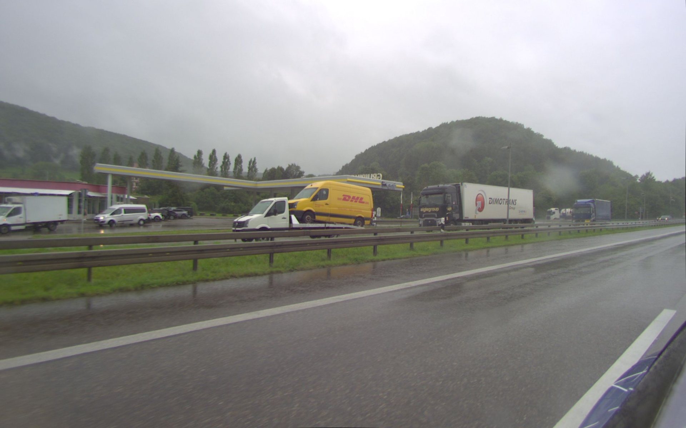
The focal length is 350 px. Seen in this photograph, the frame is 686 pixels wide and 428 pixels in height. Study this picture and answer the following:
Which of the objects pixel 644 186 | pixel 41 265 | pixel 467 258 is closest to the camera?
pixel 644 186

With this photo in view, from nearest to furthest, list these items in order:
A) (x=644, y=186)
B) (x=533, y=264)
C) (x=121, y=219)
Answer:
(x=644, y=186), (x=533, y=264), (x=121, y=219)

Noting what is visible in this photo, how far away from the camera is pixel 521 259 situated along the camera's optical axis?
11259mm

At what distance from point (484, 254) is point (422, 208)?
16210 millimetres

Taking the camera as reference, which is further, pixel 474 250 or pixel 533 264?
pixel 474 250

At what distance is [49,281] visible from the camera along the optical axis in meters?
6.47

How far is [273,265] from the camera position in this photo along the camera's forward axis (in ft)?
30.6

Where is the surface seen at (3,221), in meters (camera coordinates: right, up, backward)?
(-26.45, -0.90, -28.00)

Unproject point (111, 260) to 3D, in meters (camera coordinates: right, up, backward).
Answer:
(-4.35, -0.94, -6.81)

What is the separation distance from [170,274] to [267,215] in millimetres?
9752

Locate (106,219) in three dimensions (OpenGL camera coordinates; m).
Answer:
(-23.93, -1.00, -36.63)

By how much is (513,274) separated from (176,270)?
8.50 meters

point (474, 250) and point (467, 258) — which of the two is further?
point (474, 250)

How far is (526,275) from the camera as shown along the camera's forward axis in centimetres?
838

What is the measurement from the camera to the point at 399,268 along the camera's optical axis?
9.37 meters

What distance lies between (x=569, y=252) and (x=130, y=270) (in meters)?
14.8

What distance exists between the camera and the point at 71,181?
43192 mm

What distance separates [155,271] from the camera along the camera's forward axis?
357 inches

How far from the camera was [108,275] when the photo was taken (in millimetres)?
8424

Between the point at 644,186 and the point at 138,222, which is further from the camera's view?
the point at 138,222

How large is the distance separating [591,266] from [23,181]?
55.7m

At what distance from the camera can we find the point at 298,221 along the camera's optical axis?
1825 cm

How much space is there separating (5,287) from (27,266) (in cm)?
89
